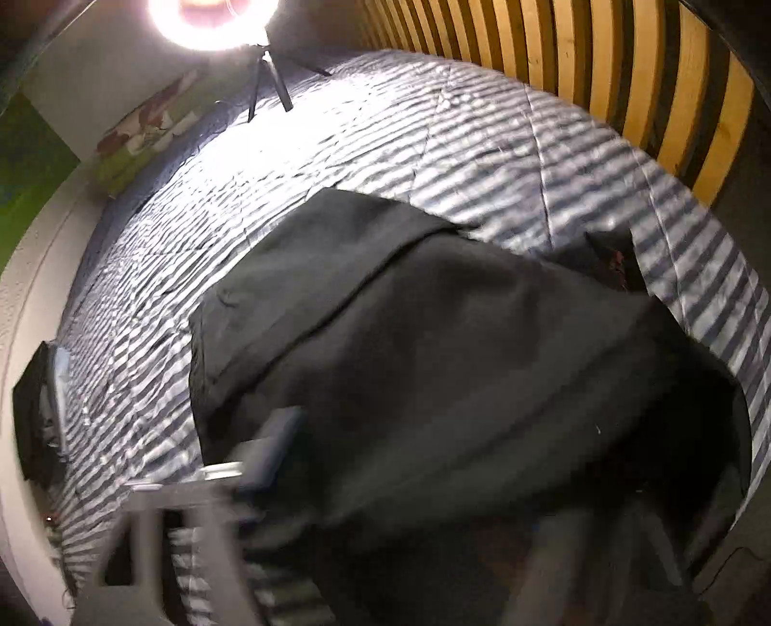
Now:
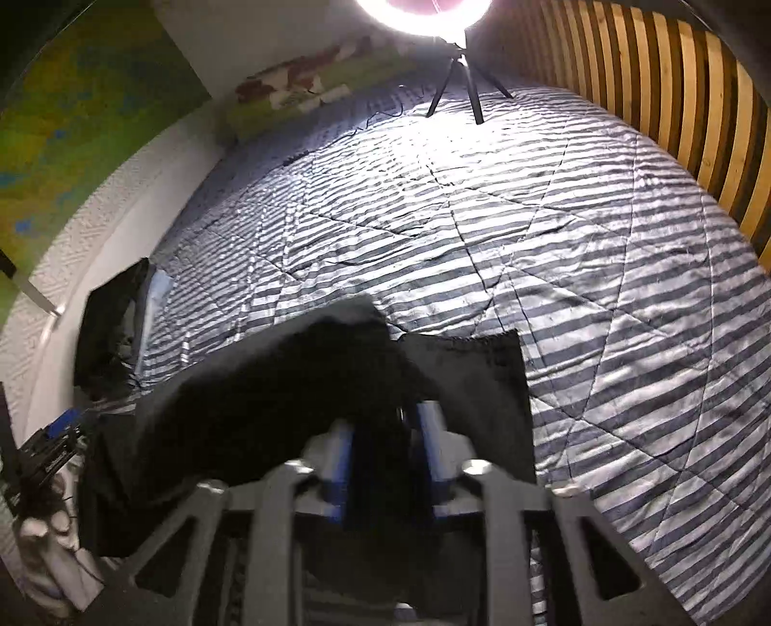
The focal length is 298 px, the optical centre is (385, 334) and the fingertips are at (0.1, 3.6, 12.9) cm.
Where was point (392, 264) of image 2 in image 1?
[195, 279]
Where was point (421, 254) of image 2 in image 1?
[214, 261]
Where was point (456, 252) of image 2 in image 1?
[240, 247]
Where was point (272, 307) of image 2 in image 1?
[126, 353]
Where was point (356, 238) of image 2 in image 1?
[173, 265]
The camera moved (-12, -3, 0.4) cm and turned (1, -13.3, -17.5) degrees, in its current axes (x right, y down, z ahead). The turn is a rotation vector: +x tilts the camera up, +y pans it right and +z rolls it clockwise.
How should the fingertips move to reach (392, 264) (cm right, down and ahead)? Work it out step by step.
Same point in image 1: (195, 279)
Lens distortion: too large to triangulate
Depth by eye ≈ 30.4 cm
Right of the camera ≈ 0.7 cm
Down from the camera ≈ -7.3 cm
From the fingertips = (right, down, depth) − fingertips = (0.7, -7.3, 30.4) − (0.1, 3.6, 12.9) = (0.6, -10.9, 17.5) cm
Between the fingers? no
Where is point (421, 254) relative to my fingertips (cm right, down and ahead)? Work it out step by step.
Same point in image 1: (214, 261)
Lens distortion: too large to triangulate
Depth by eye ≈ 29.7 cm
Right of the camera ≈ 3.7 cm
Down from the camera ≈ -8.3 cm
From the fingertips = (right, down, depth) − fingertips = (3.7, -8.3, 29.7) − (0.1, 3.6, 12.9) = (3.6, -11.9, 16.8) cm
Between the fingers? no
